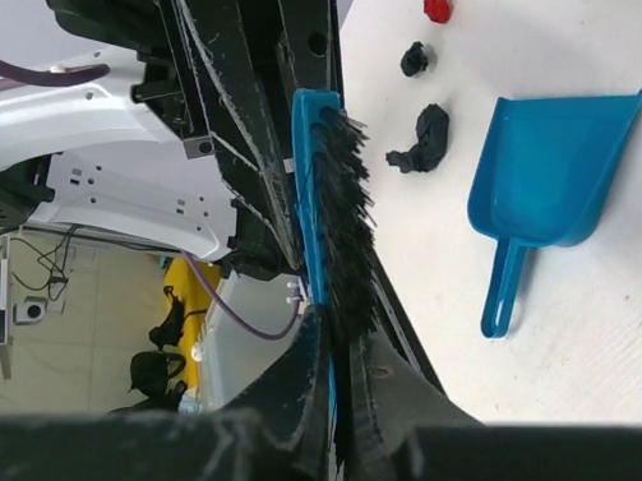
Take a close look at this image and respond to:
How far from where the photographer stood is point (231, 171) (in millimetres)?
243

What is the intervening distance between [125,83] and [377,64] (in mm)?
369

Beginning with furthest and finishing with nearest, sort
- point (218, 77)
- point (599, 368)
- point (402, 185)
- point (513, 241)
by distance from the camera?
point (402, 185) > point (513, 241) > point (599, 368) > point (218, 77)

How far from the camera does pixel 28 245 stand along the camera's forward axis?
3.098ft

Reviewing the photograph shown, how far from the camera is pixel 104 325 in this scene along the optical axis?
3062 millimetres

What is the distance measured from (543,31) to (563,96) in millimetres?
65

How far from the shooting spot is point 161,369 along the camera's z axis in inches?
115.07

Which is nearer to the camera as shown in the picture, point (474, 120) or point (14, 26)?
point (474, 120)

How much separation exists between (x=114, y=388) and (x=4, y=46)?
8.019 feet

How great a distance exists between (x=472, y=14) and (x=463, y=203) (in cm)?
17.9

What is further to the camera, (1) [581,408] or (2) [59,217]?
(2) [59,217]

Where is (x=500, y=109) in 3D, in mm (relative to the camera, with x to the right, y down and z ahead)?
(146, -108, 443)

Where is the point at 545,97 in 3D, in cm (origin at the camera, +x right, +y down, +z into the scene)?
(17.1, -11.0, 41.4)

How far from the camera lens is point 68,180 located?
0.518m

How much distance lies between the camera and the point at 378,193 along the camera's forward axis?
2.012 ft

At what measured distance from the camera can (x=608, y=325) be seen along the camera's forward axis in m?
0.338

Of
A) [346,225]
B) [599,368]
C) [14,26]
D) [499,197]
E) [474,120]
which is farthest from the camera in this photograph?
[14,26]

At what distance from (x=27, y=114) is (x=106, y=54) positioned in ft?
0.234

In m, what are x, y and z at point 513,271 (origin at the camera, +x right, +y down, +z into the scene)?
(0.138, 0.022, 0.391)

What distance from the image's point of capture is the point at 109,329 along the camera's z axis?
3.056 meters

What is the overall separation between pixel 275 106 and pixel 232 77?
19 mm

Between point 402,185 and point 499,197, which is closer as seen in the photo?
point 499,197

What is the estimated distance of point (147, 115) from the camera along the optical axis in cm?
36.5
